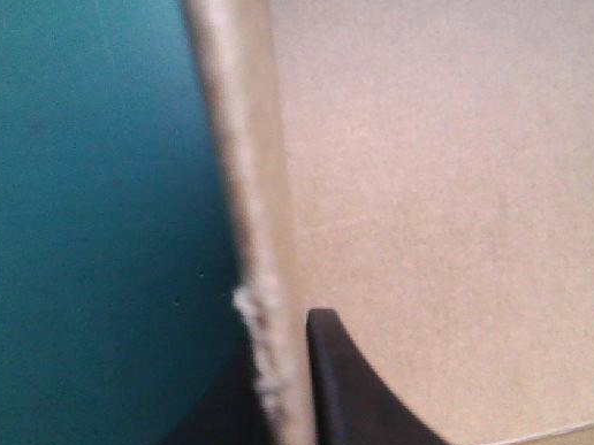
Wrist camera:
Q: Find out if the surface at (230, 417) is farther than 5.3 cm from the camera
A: Yes.
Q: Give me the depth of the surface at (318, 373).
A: About 9.3 cm from the camera.
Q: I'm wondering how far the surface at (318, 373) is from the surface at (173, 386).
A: approx 12.9 cm
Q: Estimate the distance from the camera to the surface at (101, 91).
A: The depth is 19.1 cm.
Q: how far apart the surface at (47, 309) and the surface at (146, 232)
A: That's roughly 4.4 cm.
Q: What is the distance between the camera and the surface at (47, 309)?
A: 20.0 cm.
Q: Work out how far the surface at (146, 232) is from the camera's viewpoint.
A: The surface at (146, 232) sits about 19.9 cm away.
